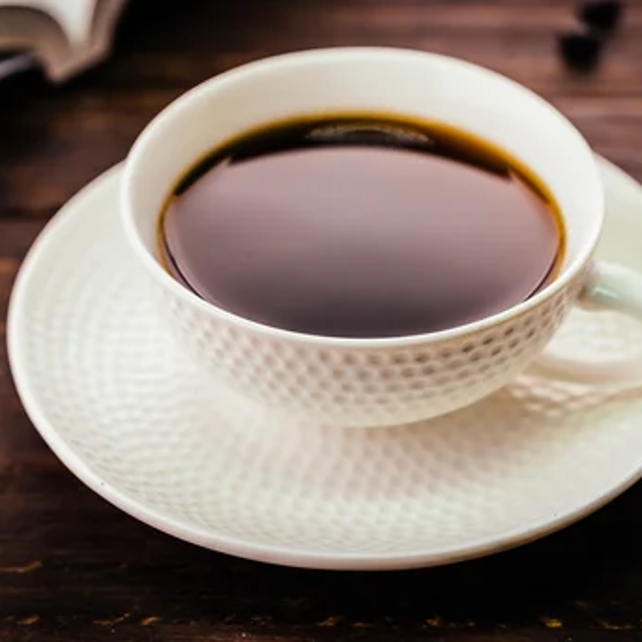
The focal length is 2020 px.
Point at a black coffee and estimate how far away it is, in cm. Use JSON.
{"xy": [360, 229], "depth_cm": 45.7}
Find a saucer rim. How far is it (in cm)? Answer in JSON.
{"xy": [349, 558], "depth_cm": 38.2}
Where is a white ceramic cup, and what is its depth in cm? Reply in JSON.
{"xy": [395, 358], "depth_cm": 38.5}
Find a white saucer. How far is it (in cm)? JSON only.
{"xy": [334, 470], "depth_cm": 41.2}
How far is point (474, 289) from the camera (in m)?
0.43
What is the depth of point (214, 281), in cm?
43.1
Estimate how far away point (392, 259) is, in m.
0.45
